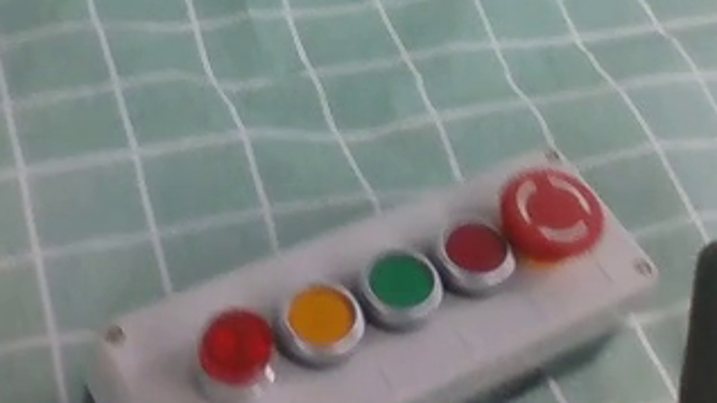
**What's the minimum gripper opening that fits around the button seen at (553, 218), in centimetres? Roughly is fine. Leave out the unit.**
4

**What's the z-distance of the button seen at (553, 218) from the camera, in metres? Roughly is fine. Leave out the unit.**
0.49

